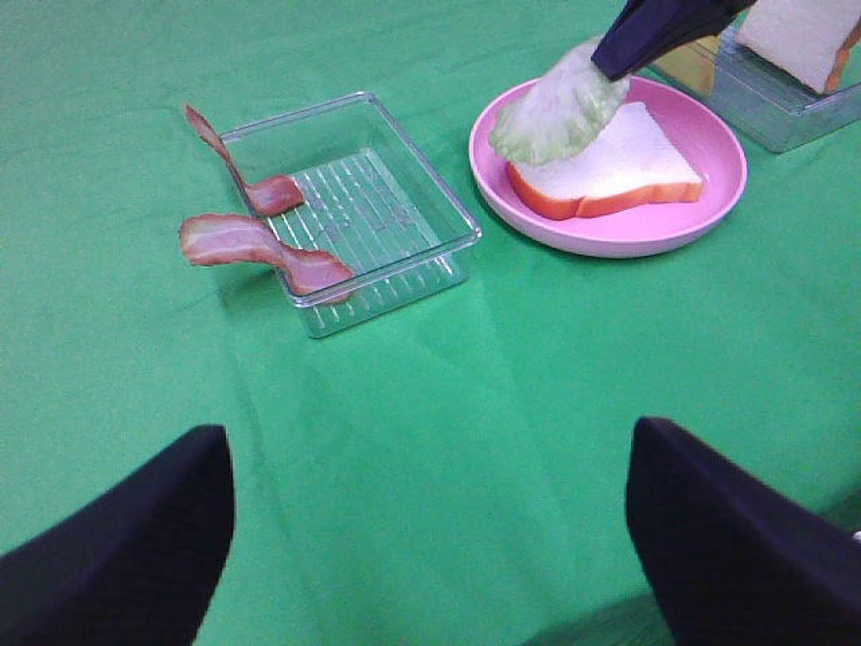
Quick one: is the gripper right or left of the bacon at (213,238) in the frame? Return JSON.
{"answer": "right"}

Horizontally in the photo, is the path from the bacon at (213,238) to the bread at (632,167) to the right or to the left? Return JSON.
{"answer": "right"}

